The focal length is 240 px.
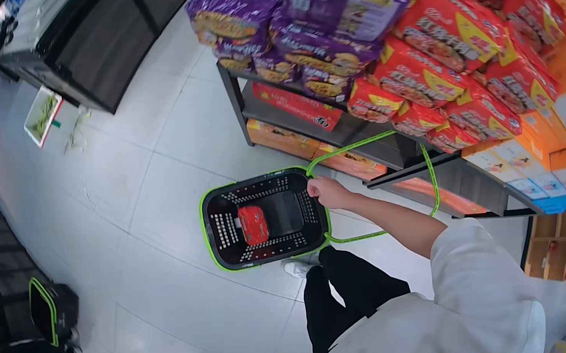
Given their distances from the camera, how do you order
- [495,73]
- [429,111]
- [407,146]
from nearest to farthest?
[495,73] → [429,111] → [407,146]

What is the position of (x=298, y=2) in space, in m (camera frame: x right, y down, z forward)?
(0.022, -0.259, 0.278)

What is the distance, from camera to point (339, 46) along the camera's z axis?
0.355m

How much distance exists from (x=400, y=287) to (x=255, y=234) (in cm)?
82.6

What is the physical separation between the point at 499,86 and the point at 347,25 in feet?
1.136

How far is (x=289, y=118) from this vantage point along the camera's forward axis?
94.4 centimetres

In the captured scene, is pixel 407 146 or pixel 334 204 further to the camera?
pixel 407 146

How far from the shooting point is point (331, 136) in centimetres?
93.2

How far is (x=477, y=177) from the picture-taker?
835 millimetres

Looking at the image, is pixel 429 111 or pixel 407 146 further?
pixel 407 146

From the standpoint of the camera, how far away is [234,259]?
1023 millimetres

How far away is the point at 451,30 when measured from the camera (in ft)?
0.824

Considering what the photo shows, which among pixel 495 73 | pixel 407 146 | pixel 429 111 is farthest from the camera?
pixel 407 146

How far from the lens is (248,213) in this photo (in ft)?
3.980

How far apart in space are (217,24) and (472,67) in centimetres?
51.3

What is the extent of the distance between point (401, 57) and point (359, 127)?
2.018 ft

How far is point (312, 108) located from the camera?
2.732 feet

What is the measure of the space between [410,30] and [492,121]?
0.284 m

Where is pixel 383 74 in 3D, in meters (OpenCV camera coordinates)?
(0.206, -0.212, 0.419)

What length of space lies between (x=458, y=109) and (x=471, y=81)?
0.295 ft

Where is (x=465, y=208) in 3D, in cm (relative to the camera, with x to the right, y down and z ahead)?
(131.4, 23.8, 129.9)

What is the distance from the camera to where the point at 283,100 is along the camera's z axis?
0.871 m
